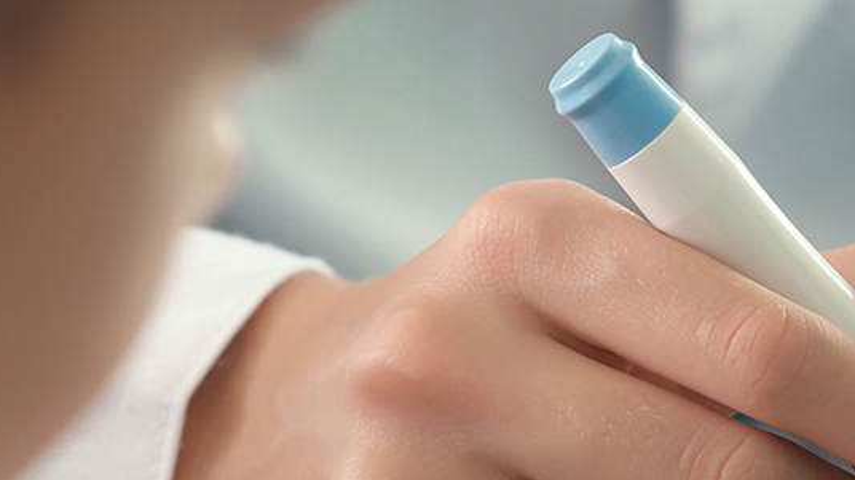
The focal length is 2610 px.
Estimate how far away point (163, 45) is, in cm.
29.7
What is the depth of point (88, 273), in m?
0.31
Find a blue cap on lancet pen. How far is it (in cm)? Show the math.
Position in the image: (613, 98)
Opposite edges: (573, 55), (651, 139)
Apparent size = √((651 − 573)² + (139 − 55)²) = 115 px
Real size ≈ 1.7 cm
Distance = focal length × real size ÷ apparent size = 2610 × 1.7 ÷ 115 = 38.6 cm
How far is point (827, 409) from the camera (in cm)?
39.7
